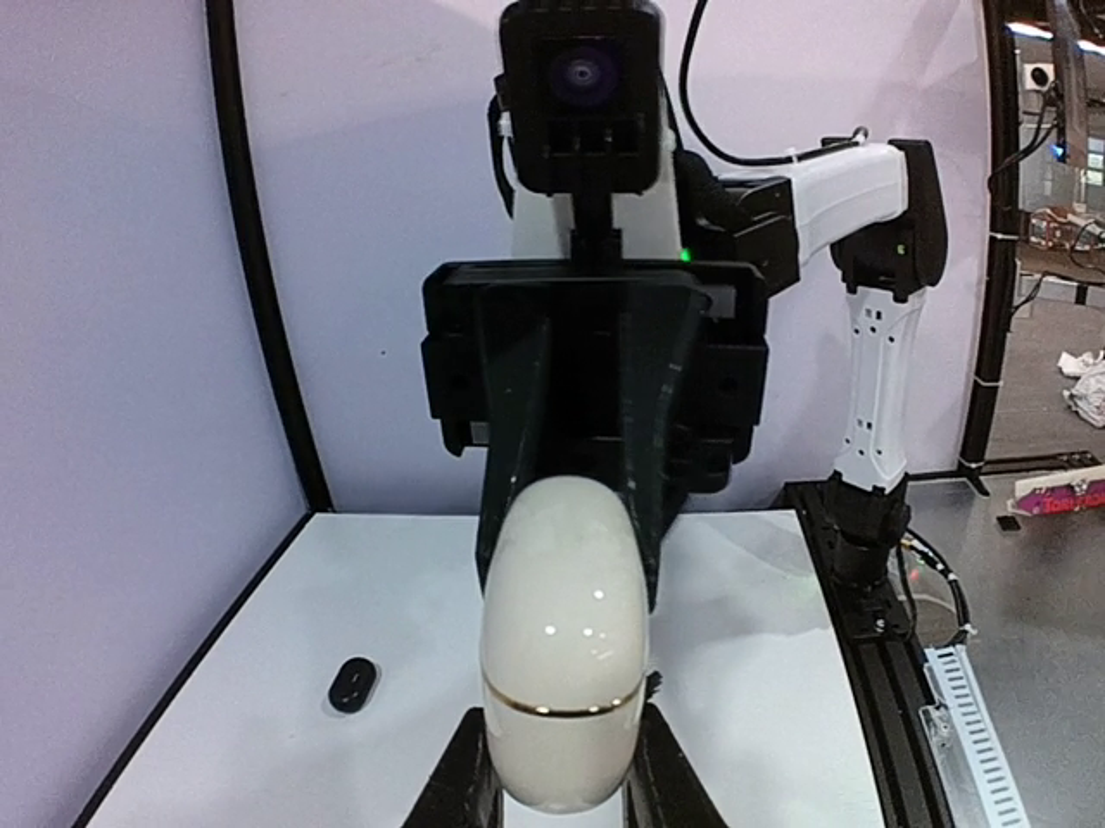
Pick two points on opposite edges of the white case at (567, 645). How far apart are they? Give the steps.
Actual size ~ 2.3 cm
Edge pixels: (480, 645), (648, 645)
Size in the image = 648 - 480 = 168 px
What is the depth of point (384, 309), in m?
0.784
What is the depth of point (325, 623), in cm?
64.7
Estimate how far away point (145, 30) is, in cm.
49.4
